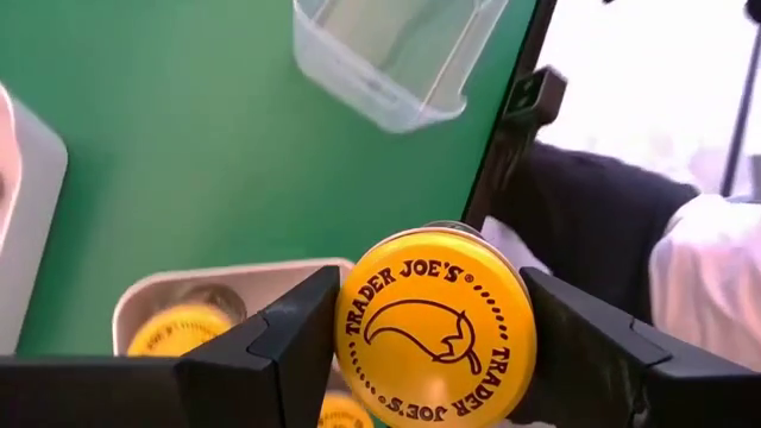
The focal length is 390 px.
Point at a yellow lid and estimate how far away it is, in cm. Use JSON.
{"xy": [436, 333], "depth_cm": 8.1}
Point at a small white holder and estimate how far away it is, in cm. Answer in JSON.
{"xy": [32, 150], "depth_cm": 21.1}
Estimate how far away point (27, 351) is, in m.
0.243
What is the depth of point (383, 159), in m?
0.330
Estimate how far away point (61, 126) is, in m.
0.253
